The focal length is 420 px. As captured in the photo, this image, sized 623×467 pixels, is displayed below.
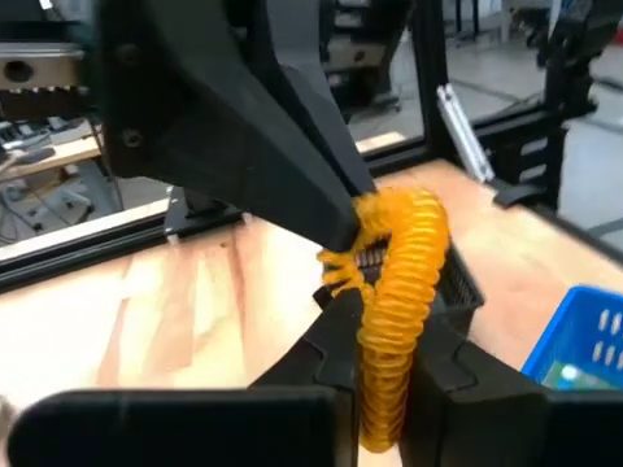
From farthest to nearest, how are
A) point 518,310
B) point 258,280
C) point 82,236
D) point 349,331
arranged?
point 82,236 → point 258,280 → point 518,310 → point 349,331

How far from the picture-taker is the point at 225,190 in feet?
0.386

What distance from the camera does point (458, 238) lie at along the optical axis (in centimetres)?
44.9

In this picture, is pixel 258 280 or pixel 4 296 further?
pixel 4 296

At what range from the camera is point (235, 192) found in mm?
116

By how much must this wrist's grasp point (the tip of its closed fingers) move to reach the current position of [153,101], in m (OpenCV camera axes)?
(-0.059, -0.056, 0.008)

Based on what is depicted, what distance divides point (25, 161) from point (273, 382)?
2.007 m

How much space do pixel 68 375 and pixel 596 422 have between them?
0.467 meters

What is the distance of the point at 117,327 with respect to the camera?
45.7cm

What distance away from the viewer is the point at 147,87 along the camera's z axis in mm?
113

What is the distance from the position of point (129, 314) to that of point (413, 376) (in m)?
0.460

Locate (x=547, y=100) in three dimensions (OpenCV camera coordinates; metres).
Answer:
(0.400, -0.226, 0.692)

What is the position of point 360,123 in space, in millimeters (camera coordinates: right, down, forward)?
(429, -959, 3671)

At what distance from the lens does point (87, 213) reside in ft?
9.928

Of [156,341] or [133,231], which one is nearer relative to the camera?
[156,341]

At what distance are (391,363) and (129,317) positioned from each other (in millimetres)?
452

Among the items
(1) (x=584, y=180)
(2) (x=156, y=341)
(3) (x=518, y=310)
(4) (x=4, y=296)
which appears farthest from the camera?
(1) (x=584, y=180)

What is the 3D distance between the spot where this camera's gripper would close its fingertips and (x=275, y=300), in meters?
0.329

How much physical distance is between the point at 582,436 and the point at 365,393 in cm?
4.5

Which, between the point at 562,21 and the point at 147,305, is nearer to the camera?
the point at 147,305

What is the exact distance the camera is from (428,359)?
0.219ft

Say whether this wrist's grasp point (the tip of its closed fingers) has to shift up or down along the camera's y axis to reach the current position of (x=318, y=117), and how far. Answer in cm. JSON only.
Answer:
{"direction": "up", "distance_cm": 5.1}

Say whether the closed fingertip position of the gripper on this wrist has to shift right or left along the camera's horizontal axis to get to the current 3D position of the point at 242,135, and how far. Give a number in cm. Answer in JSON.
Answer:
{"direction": "left", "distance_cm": 3.3}

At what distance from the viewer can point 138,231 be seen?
63.9 cm

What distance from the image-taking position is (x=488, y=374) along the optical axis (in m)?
0.061

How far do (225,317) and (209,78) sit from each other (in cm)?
35.1

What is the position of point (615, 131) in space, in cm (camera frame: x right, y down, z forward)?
(195.1, -65.4, 257.9)
